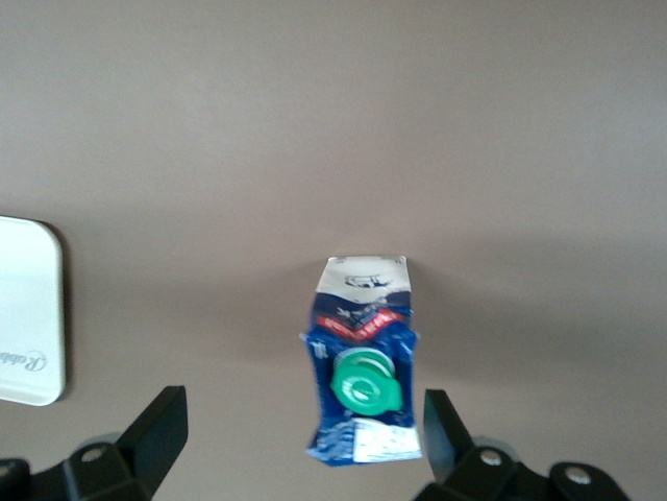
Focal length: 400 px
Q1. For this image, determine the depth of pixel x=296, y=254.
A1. 40 cm

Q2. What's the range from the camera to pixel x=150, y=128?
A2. 39 cm

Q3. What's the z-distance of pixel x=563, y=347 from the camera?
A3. 38 cm

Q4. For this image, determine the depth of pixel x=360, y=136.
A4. 37 cm

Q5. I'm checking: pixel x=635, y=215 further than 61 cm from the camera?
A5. no

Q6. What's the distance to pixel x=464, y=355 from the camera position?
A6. 40 cm

